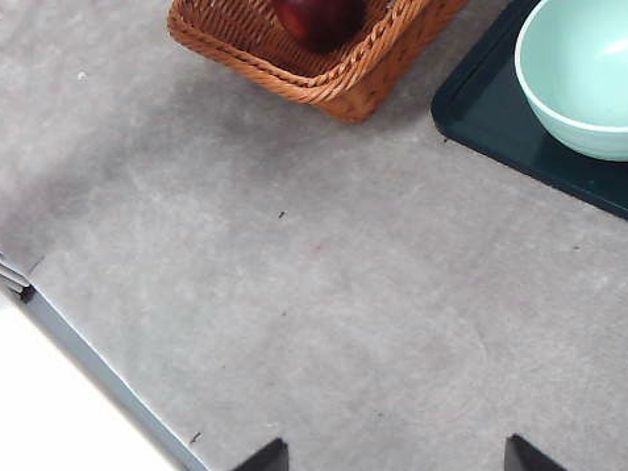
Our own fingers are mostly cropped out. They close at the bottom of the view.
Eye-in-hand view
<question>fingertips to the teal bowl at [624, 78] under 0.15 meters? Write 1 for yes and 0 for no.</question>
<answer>0</answer>
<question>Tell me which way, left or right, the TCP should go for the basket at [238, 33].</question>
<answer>Left</answer>
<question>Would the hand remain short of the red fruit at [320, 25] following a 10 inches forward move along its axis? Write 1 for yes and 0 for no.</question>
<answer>1</answer>
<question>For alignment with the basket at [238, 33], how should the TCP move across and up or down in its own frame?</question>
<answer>12.3 centimeters left, 10.9 centimeters up</answer>
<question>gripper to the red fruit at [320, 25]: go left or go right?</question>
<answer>Left</answer>
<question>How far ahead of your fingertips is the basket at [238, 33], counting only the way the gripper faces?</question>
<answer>41.8 centimeters</answer>
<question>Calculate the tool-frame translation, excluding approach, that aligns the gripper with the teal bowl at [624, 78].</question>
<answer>14.0 centimeters right, 7.5 centimeters up</answer>
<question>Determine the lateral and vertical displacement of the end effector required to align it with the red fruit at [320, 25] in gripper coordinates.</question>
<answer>5.1 centimeters left, 11.0 centimeters up</answer>
